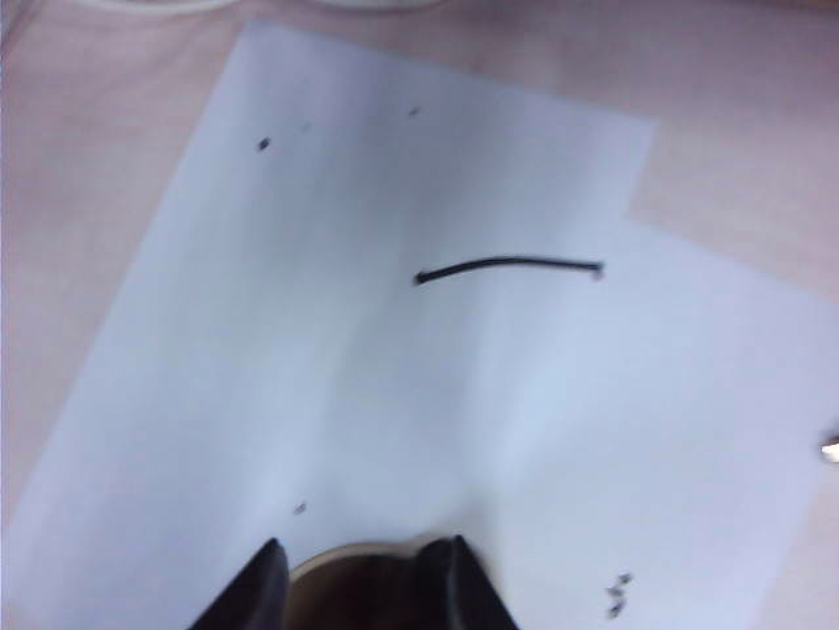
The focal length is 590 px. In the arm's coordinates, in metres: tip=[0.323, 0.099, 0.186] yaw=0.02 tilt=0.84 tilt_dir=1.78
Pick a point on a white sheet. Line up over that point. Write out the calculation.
White sheet: at (393, 368)
Where the gripper would land: (482, 507)
Offset right in the picture ≈ -0.038 m
Offset up in the picture ≈ 0.056 m
Picture right, in the arm's axes = (cos(yaw), sin(yaw)) = (cos(0.02), sin(0.02)) = (1.000, 0.020)
Picture up, in the arm's axes = (-sin(yaw), cos(yaw)) = (-0.020, 1.000)
Move = offset right · picture right + offset up · picture up = -0.038 · (1.000, 0.020) + 0.056 · (-0.020, 1.000) = (-0.039, 0.055) m
Goal = tip + move = (0.323, 0.099) + (-0.039, 0.055) = (0.284, 0.154) m
Length of the move = √((-0.039)² + 0.055²) = 0.067 m
Lined up already (within 0.02 m)? 0.067 ≥ 0.02, so no
